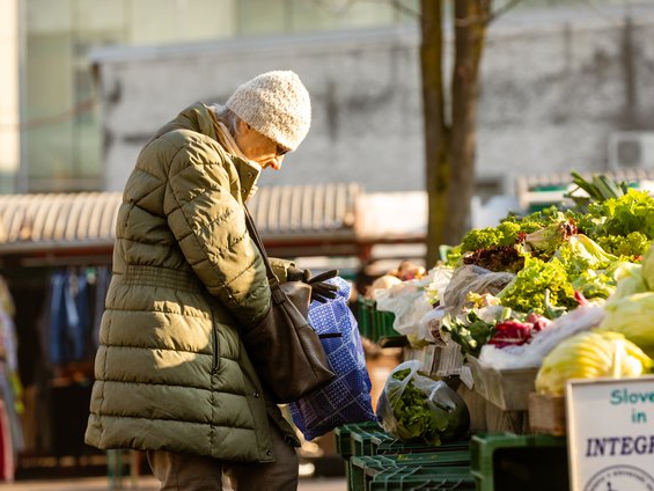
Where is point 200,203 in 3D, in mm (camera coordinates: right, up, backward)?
(-419, 140, -9468)

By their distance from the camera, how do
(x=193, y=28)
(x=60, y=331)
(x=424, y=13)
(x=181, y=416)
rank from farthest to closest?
(x=193, y=28) > (x=60, y=331) > (x=424, y=13) > (x=181, y=416)

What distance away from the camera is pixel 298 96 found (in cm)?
1010

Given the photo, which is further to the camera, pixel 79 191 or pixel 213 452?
pixel 79 191

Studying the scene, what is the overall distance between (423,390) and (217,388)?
1.18 meters

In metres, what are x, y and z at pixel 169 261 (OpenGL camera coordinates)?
(-0.53, -0.05, -9.62)

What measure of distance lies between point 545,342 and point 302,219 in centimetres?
2125

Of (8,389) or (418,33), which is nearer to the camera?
(8,389)

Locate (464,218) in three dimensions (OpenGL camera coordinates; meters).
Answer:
(1.04, 0.21, -21.58)

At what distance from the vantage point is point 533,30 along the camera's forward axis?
38.3 metres

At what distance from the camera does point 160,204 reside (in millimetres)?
9640

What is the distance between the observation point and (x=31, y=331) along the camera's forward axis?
102ft

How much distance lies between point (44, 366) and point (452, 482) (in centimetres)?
2175

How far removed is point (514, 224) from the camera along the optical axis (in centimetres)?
1179

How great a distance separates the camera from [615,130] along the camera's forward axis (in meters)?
37.9

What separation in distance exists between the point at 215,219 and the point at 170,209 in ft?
0.51

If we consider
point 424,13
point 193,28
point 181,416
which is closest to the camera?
point 181,416

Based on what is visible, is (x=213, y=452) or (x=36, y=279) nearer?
(x=213, y=452)

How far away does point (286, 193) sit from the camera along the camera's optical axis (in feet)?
99.3

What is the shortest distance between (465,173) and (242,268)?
12.0 m

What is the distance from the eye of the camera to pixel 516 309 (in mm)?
9118

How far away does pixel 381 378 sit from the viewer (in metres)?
28.0

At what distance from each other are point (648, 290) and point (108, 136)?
32.9 metres
